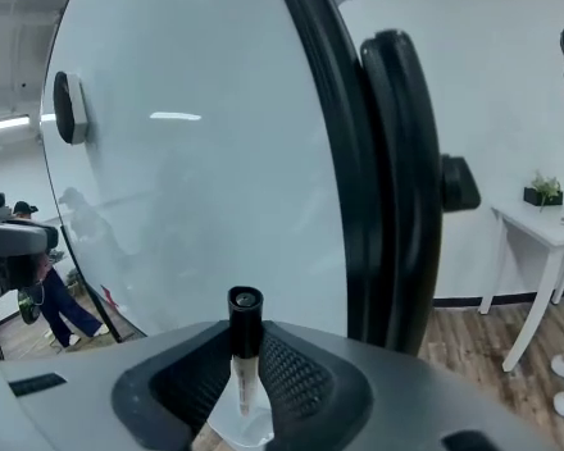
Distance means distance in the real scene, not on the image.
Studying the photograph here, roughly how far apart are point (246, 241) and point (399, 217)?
0.280ft

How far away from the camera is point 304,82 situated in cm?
7.9

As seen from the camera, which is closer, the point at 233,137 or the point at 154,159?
the point at 233,137

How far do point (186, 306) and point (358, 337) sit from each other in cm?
17.4

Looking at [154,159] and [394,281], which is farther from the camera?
[154,159]

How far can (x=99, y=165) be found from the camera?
186mm

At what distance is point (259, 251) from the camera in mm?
120

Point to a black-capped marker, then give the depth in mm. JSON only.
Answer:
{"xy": [242, 336], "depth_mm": 91}

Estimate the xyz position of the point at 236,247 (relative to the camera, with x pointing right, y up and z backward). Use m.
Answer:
(-0.030, -0.015, -0.127)

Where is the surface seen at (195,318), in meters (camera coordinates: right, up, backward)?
(-0.093, -0.104, -0.187)

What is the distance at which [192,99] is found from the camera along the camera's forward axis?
10.4 centimetres

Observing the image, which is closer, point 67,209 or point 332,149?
point 332,149

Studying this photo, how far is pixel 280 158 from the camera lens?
9.6cm

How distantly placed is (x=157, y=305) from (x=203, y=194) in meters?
0.214

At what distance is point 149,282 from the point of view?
0.215m

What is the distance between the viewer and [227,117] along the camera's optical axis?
100 mm

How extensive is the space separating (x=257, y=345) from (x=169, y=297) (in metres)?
0.163

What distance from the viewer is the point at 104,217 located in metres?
0.228
